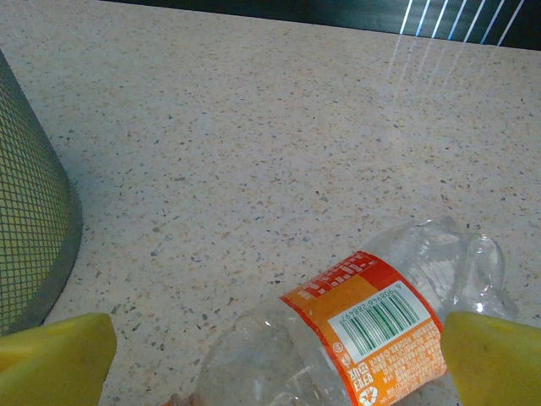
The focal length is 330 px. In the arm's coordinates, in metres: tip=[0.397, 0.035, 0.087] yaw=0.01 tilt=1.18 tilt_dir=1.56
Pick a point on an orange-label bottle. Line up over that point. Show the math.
Orange-label bottle: pixel (378, 330)
Going straight down, the gripper lands at: (273, 358)
Error right in the picture ≈ 0.035 m
Error up in the picture ≈ 0.008 m
Picture right, in the arm's axes = (cos(yaw), sin(yaw)) = (cos(0.01), sin(0.01)) = (1.000, 0.010)
Picture up, in the arm's axes = (-sin(yaw), cos(yaw)) = (-0.010, 1.000)
Move = error right * picture right + error up * picture up = 0.035 * (1.000, 0.010) + 0.008 * (-0.010, 1.000) = (0.035, 0.008) m
Target = tip + move = (0.397, 0.035) + (0.035, 0.008) = (0.432, 0.043) m
Distance to move = sqrt(0.035^2 + 0.008^2) = 0.036 m
Already lined up (within 0.02 m)? 0.036 >= 0.02, so no
